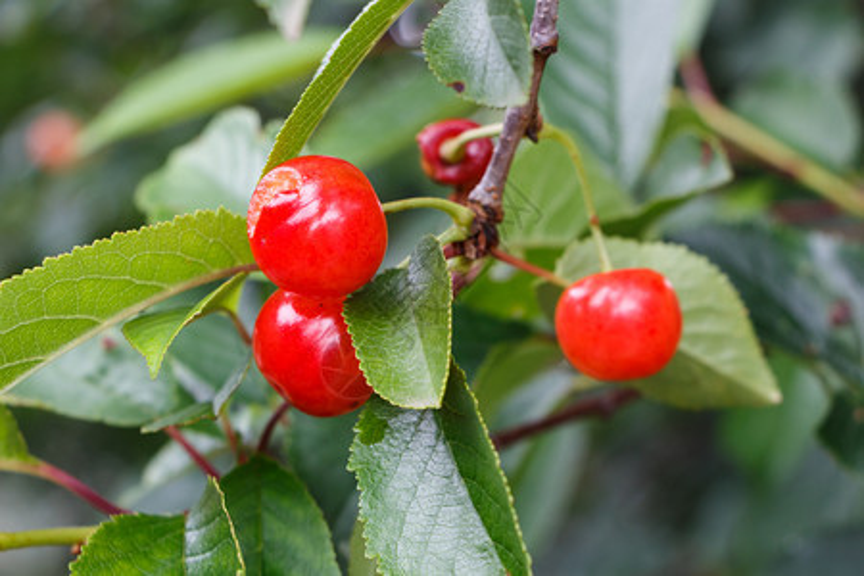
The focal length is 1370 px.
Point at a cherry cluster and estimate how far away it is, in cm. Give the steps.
Position in the image: (313, 277)
Edges: (312, 413), (315, 156)
Size in pixels = √((315 - 312)² + (413 - 156)²) = 257 px
Actual size ≈ 3.3 cm
Depth = focal length × actual size / size in pixels = 1370 × 3.3 / 257 = 17.6 cm
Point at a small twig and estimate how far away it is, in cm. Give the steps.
Position in the image: (569, 415)
Edges: (492, 442), (638, 392)
Size in pixels = √((638 - 492)² + (442 - 392)²) = 154 px
Actual size ≈ 3.1 cm
Depth = focal length × actual size / size in pixels = 1370 × 3.1 / 154 = 27.6 cm
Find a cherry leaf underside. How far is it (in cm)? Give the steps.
Position in the image: (705, 329)
Edges: (613, 239), (761, 404)
Size in pixels = √((761 - 613)² + (404 - 239)²) = 222 px
Actual size ≈ 3.6 cm
Depth = focal length × actual size / size in pixels = 1370 × 3.6 / 222 = 22.2 cm
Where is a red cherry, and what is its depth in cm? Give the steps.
Position in the image: (317, 227)
Edges: (273, 169), (361, 285)
Size in pixels = √((361 - 273)² + (285 - 169)²) = 146 px
Actual size ≈ 1.8 cm
Depth = focal length × actual size / size in pixels = 1370 × 1.8 / 146 = 16.9 cm
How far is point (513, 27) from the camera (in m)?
0.170
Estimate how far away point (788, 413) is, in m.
0.353
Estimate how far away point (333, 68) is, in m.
0.174
